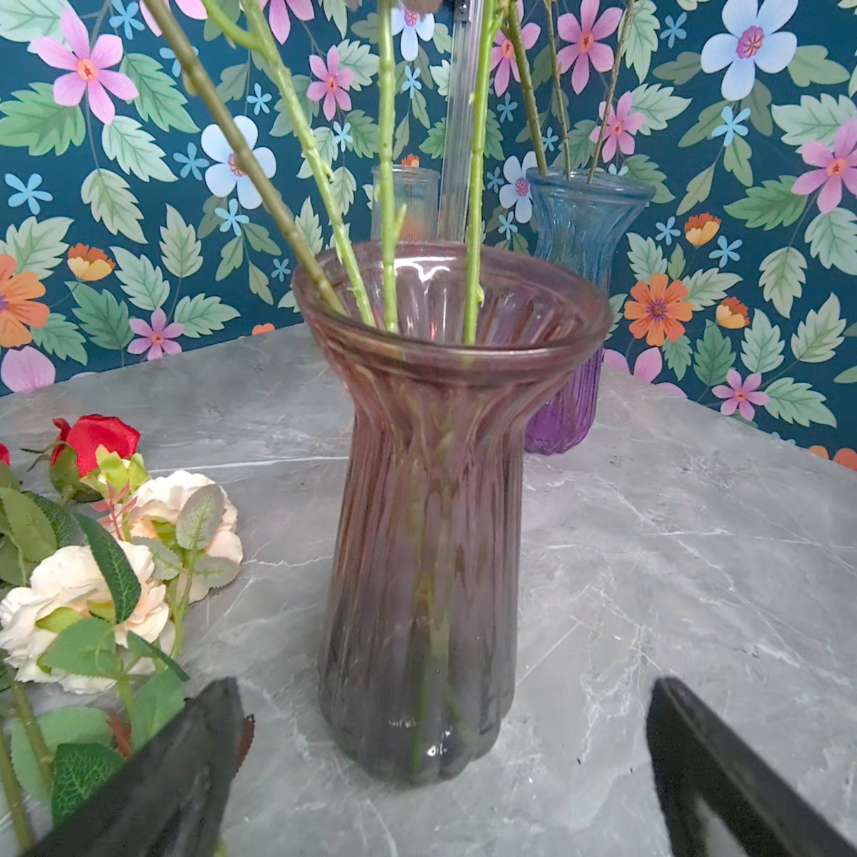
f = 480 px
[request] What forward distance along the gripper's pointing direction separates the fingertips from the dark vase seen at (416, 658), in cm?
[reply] 7.2 centimetres
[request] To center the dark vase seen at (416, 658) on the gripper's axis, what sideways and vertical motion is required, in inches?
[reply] left: 0.4 inches / down: 2.9 inches
